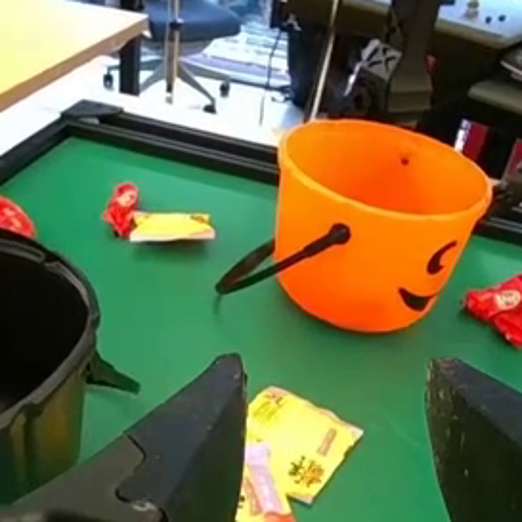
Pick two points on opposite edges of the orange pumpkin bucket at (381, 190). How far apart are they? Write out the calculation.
True size ~ 14.7 cm
Opposite edges: (280, 195), (449, 272)
Apparent size = sqrt((449 - 280)**2 + (272 - 195)**2) = 186 px
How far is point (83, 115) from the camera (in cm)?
79.5
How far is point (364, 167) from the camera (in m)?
0.593
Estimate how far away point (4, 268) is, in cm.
36.4
